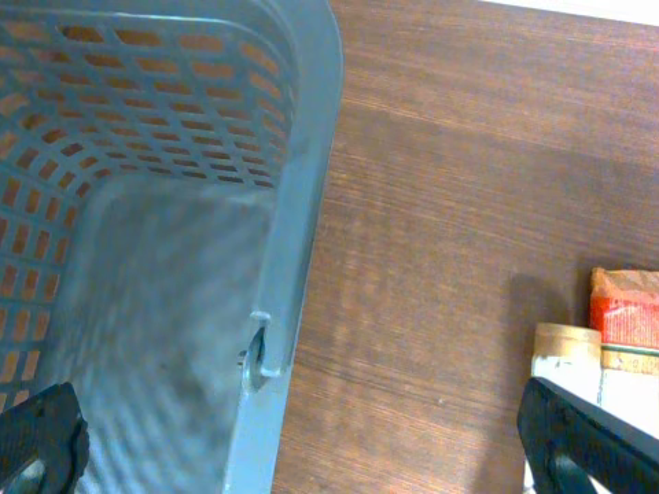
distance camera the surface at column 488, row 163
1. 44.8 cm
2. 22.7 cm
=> 1. 44.8 cm
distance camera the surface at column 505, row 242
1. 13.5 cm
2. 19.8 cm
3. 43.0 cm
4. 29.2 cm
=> 3. 43.0 cm
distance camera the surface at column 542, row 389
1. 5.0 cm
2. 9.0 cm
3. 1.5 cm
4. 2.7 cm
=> 2. 9.0 cm
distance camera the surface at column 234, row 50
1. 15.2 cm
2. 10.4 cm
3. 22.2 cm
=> 3. 22.2 cm
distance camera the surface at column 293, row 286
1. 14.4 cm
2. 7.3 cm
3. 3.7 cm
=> 1. 14.4 cm
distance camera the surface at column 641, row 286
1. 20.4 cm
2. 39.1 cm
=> 2. 39.1 cm
